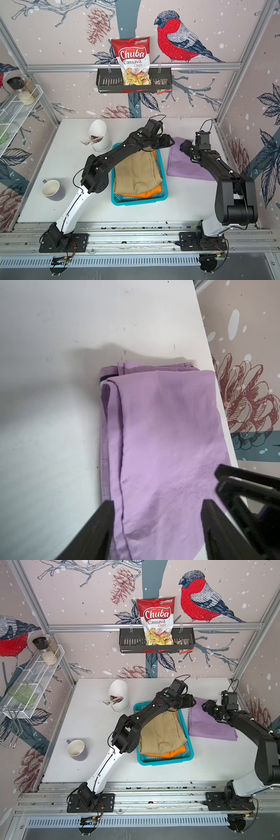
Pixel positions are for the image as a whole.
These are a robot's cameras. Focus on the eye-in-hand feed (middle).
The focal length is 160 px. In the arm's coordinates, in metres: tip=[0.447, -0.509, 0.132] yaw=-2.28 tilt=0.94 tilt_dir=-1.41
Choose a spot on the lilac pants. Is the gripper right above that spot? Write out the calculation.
Lilac pants: at (163, 435)
Where the gripper would land: (93, 480)
Error right in the picture ≈ 0.073 m
Error up in the picture ≈ 0.050 m
Picture right, in the arm's axes = (cos(yaw), sin(yaw)) = (cos(-2.28), sin(-2.28)) = (-0.651, -0.759)
Picture up, in the arm's axes = (-sin(yaw), cos(yaw)) = (0.759, -0.651)
Move = error right × picture right + error up × picture up = 0.073 × (-0.651, -0.759) + 0.050 × (0.759, -0.651) = (-0.010, -0.088) m
Target = tip + move = (0.447, -0.509) + (-0.010, -0.088) = (0.437, -0.597) m
Length of the move = √((-0.010)² + (-0.088)²) = 0.089 m
Lined up (within 0.02 m)? 0.089 ≥ 0.02, so no
